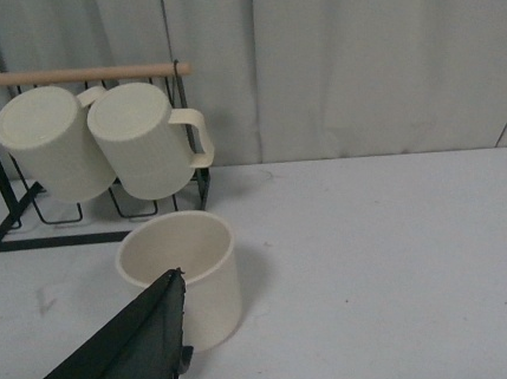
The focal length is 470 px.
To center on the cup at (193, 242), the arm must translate left.
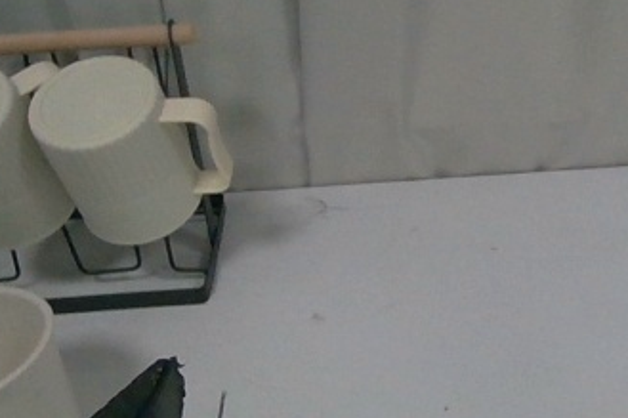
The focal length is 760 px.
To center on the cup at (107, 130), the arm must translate left.
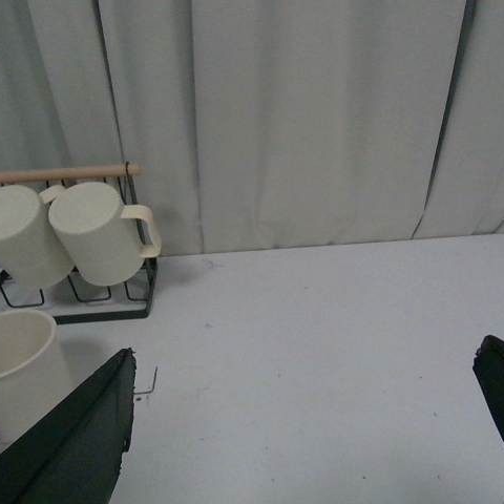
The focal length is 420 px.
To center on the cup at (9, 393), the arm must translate left.
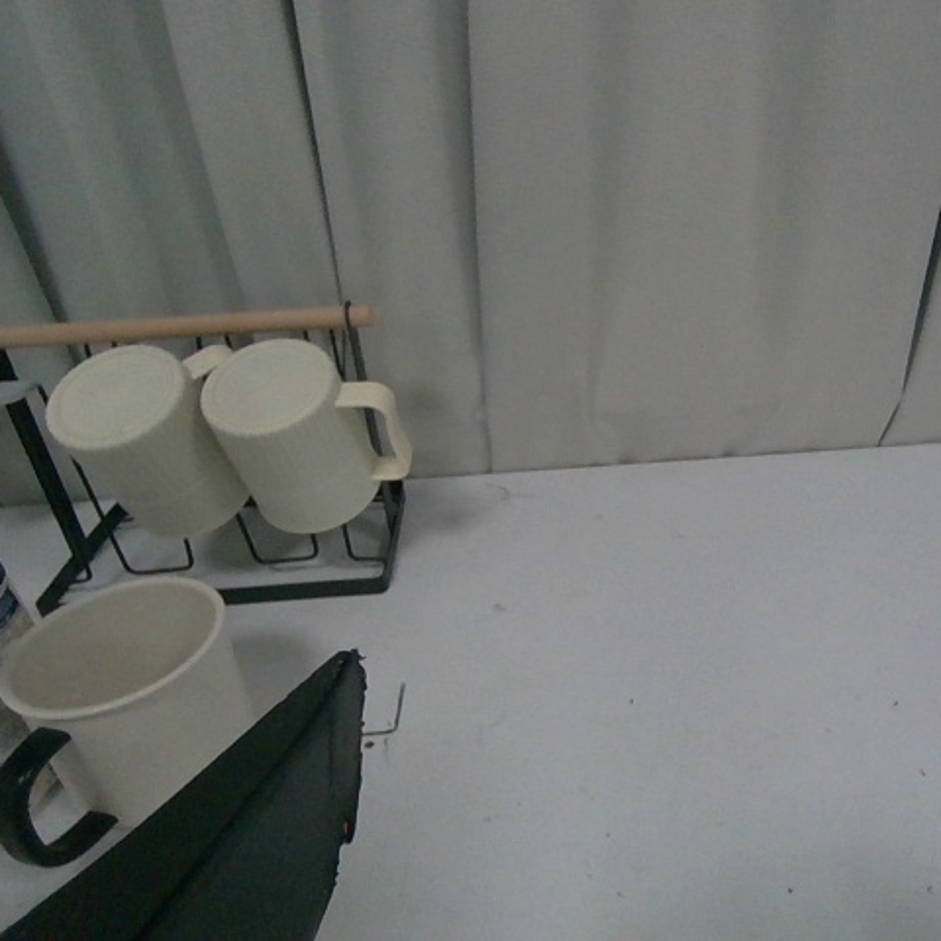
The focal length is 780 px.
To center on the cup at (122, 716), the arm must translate left.
